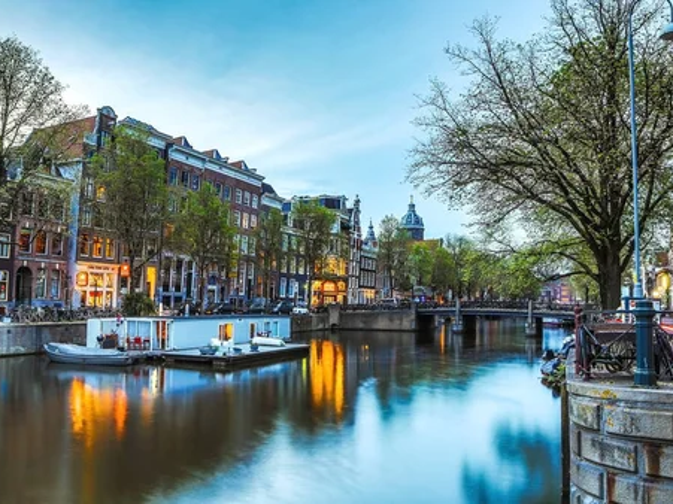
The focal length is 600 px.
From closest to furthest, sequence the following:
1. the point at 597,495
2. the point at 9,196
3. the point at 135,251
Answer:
the point at 597,495 → the point at 9,196 → the point at 135,251

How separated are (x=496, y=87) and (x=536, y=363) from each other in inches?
1218

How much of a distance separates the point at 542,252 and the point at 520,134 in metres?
6.61

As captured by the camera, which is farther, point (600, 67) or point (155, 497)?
point (600, 67)

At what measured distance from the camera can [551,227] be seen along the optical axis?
87.1 feet

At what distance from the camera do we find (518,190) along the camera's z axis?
20519 mm

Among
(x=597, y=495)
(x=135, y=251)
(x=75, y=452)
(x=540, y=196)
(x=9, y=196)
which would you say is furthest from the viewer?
(x=135, y=251)

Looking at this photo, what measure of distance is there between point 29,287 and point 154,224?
14.4 meters

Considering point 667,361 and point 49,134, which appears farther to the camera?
point 49,134

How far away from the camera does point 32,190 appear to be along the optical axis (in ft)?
122

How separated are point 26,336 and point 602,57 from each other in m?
34.8

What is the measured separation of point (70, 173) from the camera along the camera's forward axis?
53.7m

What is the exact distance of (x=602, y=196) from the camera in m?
19.6

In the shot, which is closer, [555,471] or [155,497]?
[155,497]

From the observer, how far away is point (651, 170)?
62.1ft

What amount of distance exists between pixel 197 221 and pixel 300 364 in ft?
55.9

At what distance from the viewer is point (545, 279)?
2681 cm

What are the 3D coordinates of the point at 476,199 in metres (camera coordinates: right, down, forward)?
(4.94, -1.88, 21.64)

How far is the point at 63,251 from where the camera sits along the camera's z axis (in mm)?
52248

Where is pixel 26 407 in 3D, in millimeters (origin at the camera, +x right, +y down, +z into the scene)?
(-12227, 6149, 22806)

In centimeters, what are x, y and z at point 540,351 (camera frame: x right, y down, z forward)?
(1849, 903, 5597)

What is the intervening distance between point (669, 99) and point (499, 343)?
49.2 metres

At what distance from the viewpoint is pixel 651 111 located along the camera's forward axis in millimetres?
18090
